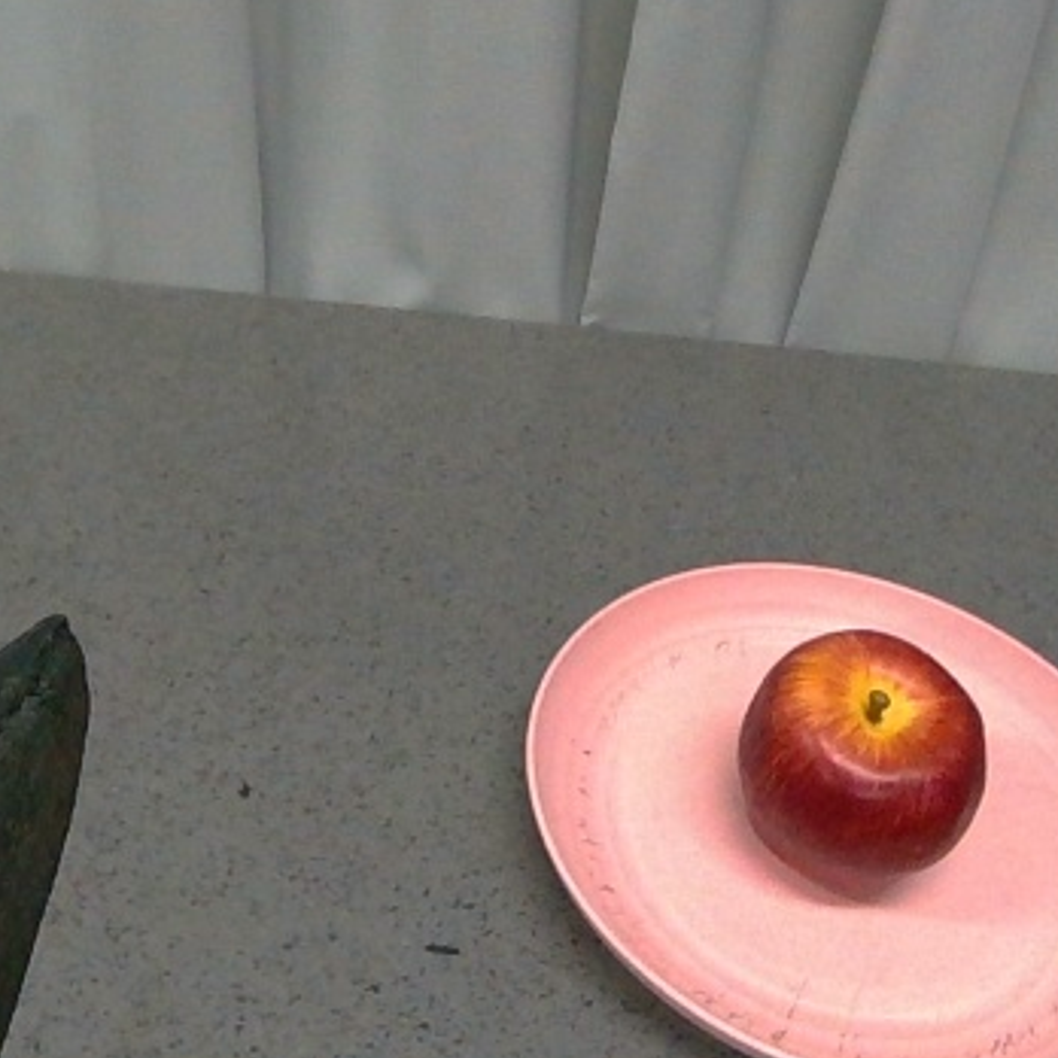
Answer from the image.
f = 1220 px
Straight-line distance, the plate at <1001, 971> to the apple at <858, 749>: 0.092 m.
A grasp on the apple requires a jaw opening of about 0.076 m.
